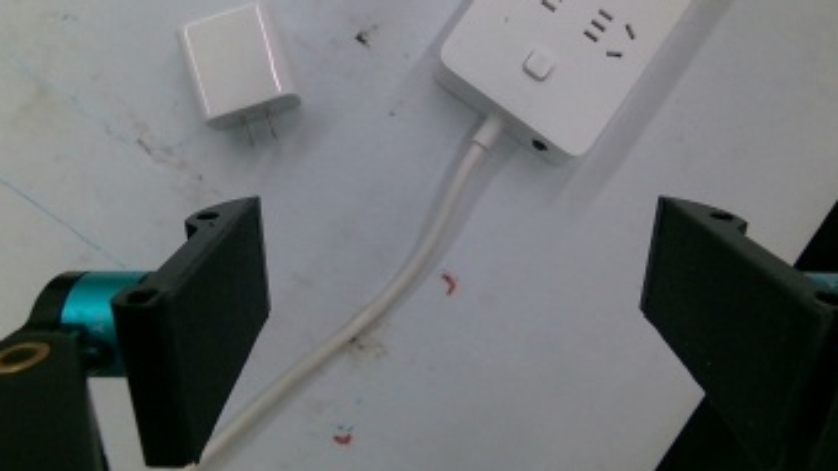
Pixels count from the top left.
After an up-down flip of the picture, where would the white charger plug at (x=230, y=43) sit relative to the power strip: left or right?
left
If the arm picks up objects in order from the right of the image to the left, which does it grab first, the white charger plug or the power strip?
the power strip
